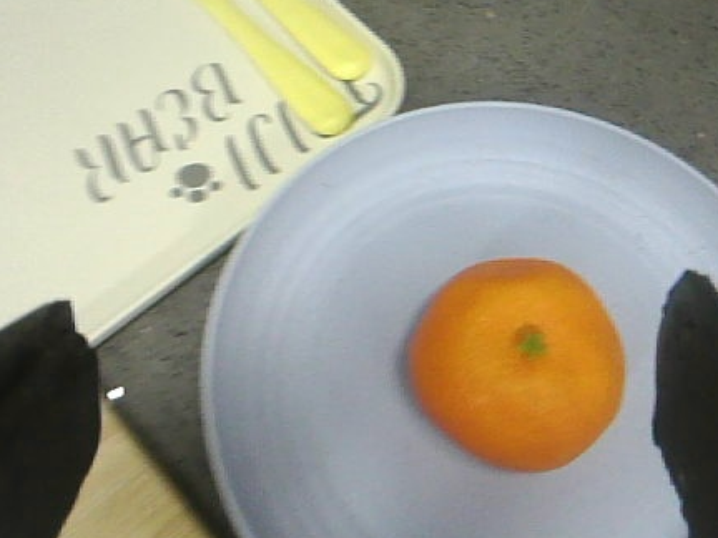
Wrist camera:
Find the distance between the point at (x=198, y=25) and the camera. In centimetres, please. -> Approximately 39 centimetres
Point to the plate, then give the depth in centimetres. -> (x=346, y=492), 30 centimetres
